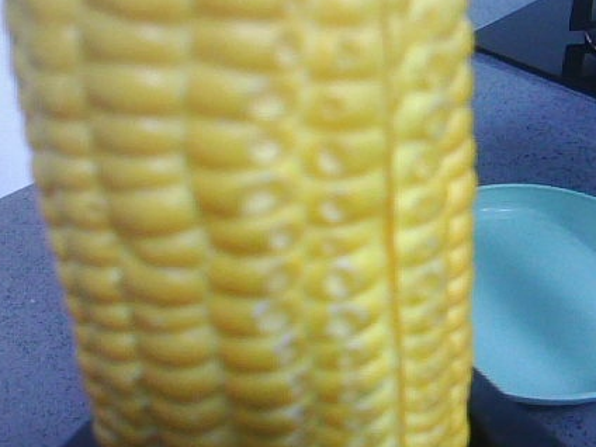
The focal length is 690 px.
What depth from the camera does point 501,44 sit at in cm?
75.2

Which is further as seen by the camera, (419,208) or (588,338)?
(588,338)

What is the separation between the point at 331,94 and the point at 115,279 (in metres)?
0.031

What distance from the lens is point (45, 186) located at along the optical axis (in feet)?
0.246

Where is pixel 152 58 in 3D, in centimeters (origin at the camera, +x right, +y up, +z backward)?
(-1.3, 1.5, -6.4)

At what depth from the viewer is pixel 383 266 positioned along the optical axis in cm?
7.4

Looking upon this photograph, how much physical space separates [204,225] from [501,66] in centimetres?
71.1

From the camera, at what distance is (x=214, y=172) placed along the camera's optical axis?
0.068 meters

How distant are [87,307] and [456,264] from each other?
0.142ft

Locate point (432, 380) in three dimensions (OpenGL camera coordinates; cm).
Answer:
(1.6, -1.9, -8.3)

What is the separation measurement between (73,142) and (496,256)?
18.16 inches

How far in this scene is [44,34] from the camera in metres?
0.067

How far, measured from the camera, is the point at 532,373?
0.421 m

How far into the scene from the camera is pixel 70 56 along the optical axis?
67 mm

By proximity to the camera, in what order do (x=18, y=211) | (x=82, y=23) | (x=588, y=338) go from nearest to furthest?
(x=82, y=23) → (x=588, y=338) → (x=18, y=211)

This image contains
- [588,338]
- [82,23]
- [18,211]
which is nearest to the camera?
[82,23]

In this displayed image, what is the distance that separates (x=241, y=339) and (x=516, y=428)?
4.0cm

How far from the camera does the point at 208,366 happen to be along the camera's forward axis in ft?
0.252

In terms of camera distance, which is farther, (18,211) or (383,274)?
(18,211)

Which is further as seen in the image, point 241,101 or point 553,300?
point 553,300

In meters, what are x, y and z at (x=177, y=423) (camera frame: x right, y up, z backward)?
(-0.014, -0.024, -0.081)

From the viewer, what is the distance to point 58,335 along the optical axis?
49.5 cm

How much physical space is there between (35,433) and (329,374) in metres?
0.407
